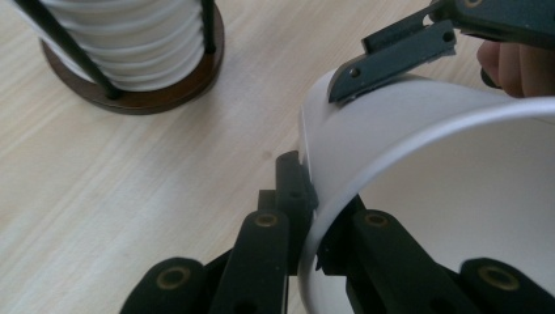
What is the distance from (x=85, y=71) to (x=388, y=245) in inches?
5.78

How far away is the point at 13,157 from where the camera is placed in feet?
0.517

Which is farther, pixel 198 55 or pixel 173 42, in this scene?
pixel 198 55

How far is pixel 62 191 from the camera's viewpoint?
159mm

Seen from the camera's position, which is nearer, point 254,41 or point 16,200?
point 16,200

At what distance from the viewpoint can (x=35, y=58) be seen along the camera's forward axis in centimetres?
17.2

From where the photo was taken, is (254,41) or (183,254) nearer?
(183,254)

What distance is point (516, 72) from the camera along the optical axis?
0.132m

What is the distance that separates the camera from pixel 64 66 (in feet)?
0.532

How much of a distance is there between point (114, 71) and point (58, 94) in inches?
2.23

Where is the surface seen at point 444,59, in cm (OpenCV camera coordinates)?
(13.8, -8.1, 23.4)

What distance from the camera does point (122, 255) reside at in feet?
0.516

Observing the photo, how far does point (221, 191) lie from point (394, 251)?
130mm

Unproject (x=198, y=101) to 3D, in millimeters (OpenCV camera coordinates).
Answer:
(-52, -37, 185)

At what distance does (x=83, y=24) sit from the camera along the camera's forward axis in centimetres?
10.8

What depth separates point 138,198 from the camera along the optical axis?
6.51 inches

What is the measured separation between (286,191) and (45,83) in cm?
17.6

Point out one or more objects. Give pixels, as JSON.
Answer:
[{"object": "thin white wall", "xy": [419, 170]}]
